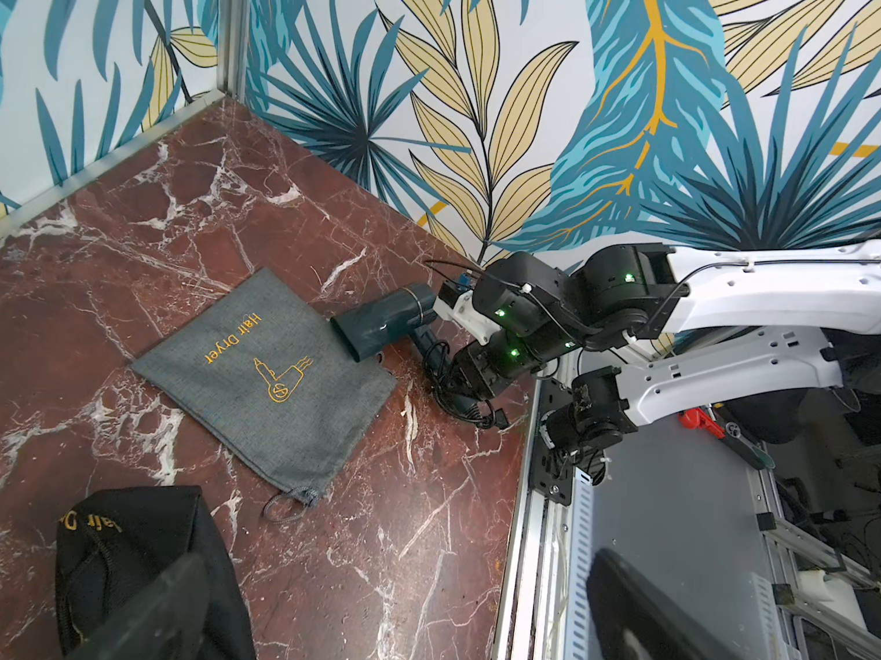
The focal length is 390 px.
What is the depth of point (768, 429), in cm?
79.0
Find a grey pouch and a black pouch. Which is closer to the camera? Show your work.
Grey pouch: pixel (257, 367), depth ≈ 49.1 cm
Black pouch: pixel (125, 531), depth ≈ 29.5 cm
Compare the depths: 29.5 < 49.1
Answer: black pouch
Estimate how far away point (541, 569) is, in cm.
52.1
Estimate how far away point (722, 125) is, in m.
0.54
